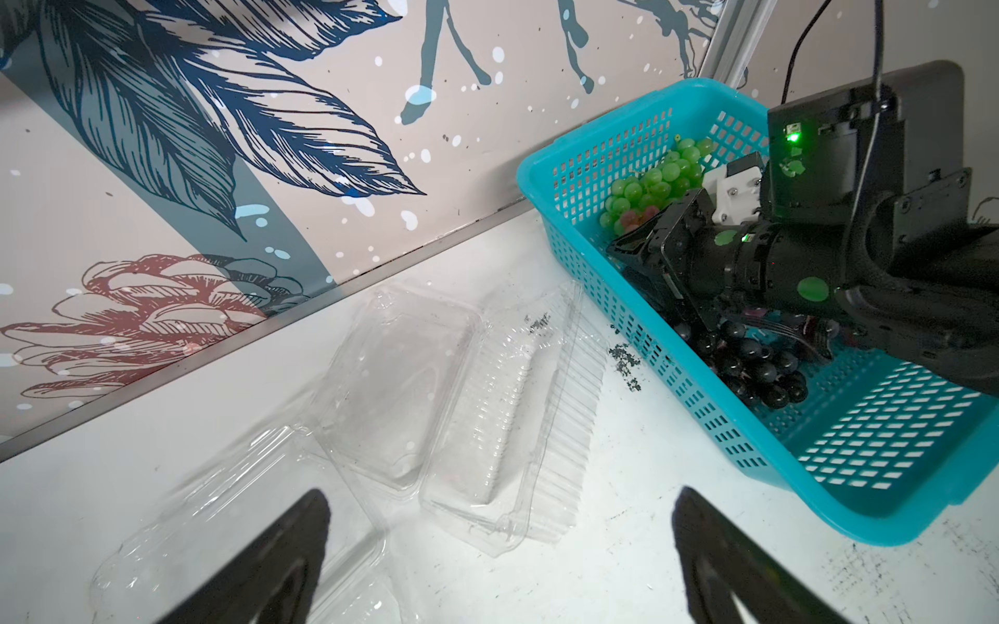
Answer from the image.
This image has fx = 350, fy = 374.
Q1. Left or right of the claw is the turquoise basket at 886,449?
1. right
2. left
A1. 1.

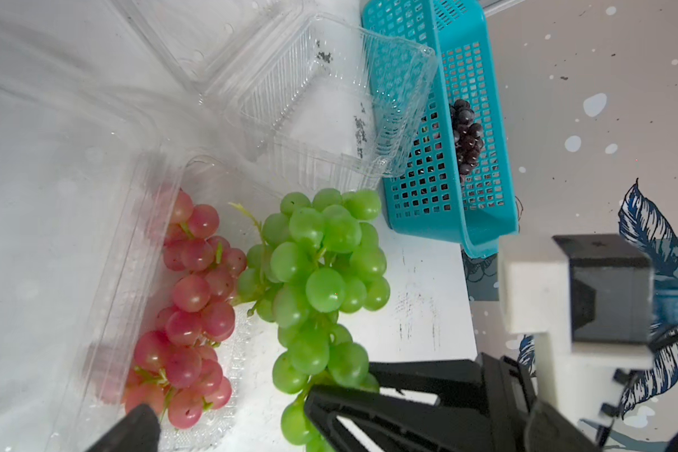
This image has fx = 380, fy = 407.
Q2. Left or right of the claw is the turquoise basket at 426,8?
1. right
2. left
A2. 1.

